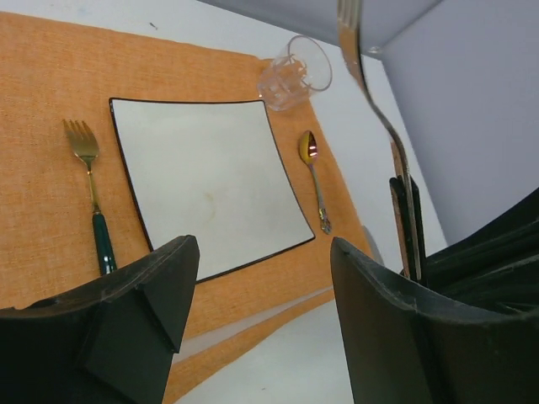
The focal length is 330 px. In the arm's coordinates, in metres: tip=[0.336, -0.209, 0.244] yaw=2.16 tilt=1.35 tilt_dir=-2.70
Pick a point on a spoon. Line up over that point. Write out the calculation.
Spoon: pixel (307, 143)
Where the gripper would land: (141, 295)
Error right in the picture ≈ 0.208 m
Error up in the picture ≈ 0.250 m
Picture right, in the arm's axes = (cos(yaw), sin(yaw)) = (cos(2.16), sin(2.16)) = (-0.556, 0.831)
Picture up, in the arm's axes = (-sin(yaw), cos(yaw)) = (-0.831, -0.556)
Move = error right × picture right + error up × picture up = 0.208 × (-0.556, 0.831) + 0.250 × (-0.831, -0.556) = (-0.323, 0.034) m
Target = tip + move = (0.336, -0.209) + (-0.323, 0.034) = (0.013, -0.175) m
Length of the move = √((-0.323)² + 0.034²) = 0.325 m
Already lined up (within 0.02 m)? 0.325 ≥ 0.02, so no
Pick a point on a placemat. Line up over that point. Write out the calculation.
Placemat: pixel (62, 69)
Where the gripper would land: (141, 295)
Error right in the picture ≈ -0.118 m
Error up in the picture ≈ 0.212 m
Picture right, in the arm's axes = (cos(yaw), sin(yaw)) = (cos(2.16), sin(2.16)) = (-0.556, 0.831)
Picture up, in the arm's axes = (-sin(yaw), cos(yaw)) = (-0.831, -0.556)
Move = error right × picture right + error up × picture up = -0.118 × (-0.556, 0.831) + 0.212 × (-0.831, -0.556) = (-0.111, -0.216) m
Target = tip + move = (0.336, -0.209) + (-0.111, -0.216) = (0.225, -0.425) m
Length of the move = √((-0.111)² + (-0.216)²) = 0.243 m
Already lined up (within 0.02 m)? 0.243 ≥ 0.02, so no
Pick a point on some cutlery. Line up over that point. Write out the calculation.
Cutlery: pixel (82, 142)
Where the gripper would land: (141, 295)
Error right in the picture ≈ -0.082 m
Error up in the picture ≈ 0.136 m
Picture right, in the arm's axes = (cos(yaw), sin(yaw)) = (cos(2.16), sin(2.16)) = (-0.556, 0.831)
Picture up, in the arm's axes = (-sin(yaw), cos(yaw)) = (-0.831, -0.556)
Move = error right × picture right + error up × picture up = -0.082 × (-0.556, 0.831) + 0.136 × (-0.831, -0.556) = (-0.067, -0.144) m
Target = tip + move = (0.336, -0.209) + (-0.067, -0.144) = (0.269, -0.353) m
Length of the move = √((-0.067)² + (-0.144)²) = 0.159 m
Already lined up (within 0.02 m)? 0.159 ≥ 0.02, so no
